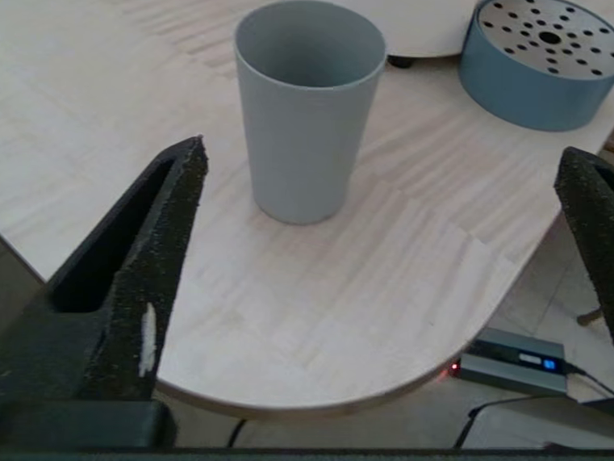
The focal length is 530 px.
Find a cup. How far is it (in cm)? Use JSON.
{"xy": [307, 109], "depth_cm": 25.7}
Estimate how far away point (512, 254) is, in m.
0.331
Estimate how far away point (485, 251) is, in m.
0.331
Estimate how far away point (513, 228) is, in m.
0.346
